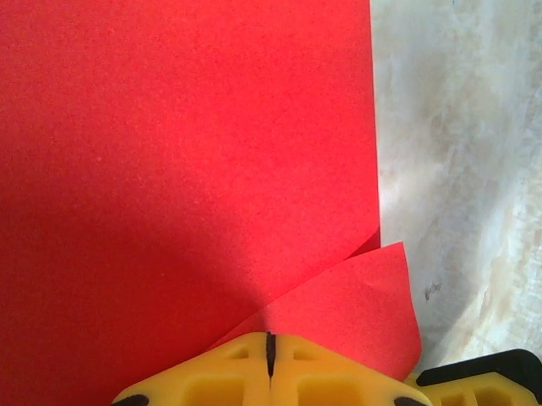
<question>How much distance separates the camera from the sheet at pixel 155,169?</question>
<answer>69 millimeters</answer>
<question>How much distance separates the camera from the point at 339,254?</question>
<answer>112 millimeters</answer>
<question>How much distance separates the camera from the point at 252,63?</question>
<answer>81 millimeters</answer>
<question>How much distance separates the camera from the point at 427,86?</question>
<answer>136 millimeters</answer>
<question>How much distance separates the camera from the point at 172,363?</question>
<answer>77 millimeters</answer>
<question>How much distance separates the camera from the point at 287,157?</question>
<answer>92 millimeters</answer>
